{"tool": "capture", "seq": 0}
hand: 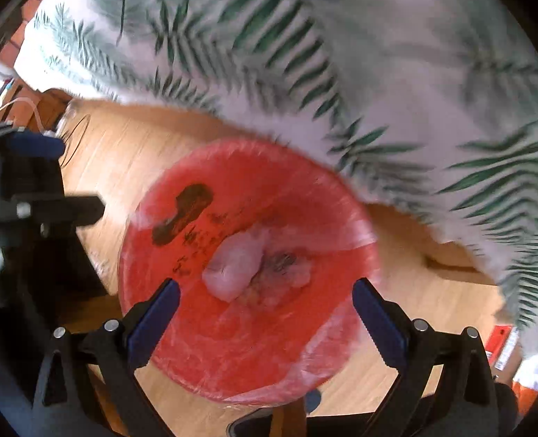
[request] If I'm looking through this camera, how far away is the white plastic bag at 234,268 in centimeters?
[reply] 36.4 cm
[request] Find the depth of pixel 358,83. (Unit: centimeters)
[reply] 8.2 cm
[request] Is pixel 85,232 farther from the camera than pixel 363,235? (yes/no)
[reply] yes
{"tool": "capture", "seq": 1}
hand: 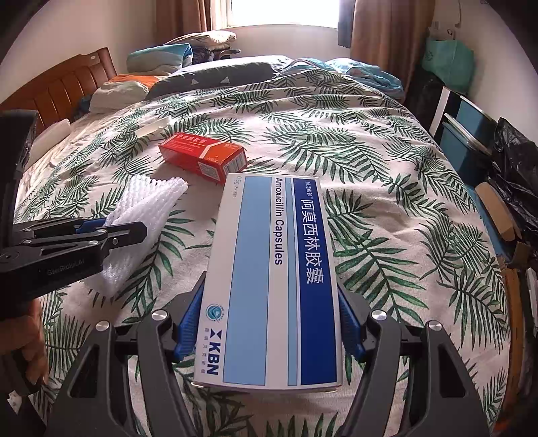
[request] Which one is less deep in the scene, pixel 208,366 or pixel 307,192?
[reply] pixel 208,366
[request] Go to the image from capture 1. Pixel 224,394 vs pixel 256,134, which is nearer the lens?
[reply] pixel 224,394
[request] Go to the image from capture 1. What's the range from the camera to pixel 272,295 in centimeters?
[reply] 9.2 cm
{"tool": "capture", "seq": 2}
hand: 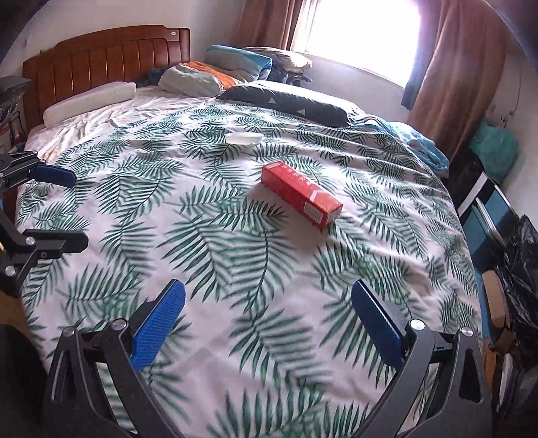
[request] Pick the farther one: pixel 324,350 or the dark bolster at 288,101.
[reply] the dark bolster at 288,101
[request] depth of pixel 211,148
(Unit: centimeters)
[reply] 39.6 cm
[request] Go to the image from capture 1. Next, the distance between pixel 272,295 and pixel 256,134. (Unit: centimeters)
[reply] 28.6 cm
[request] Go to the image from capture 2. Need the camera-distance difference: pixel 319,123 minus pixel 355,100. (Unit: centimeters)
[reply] -79.2 cm
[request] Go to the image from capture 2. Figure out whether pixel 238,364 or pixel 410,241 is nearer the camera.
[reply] pixel 238,364
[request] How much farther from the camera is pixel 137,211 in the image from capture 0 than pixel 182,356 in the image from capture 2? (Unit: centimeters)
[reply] 7.7 cm
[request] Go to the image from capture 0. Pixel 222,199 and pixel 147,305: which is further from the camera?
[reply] pixel 222,199
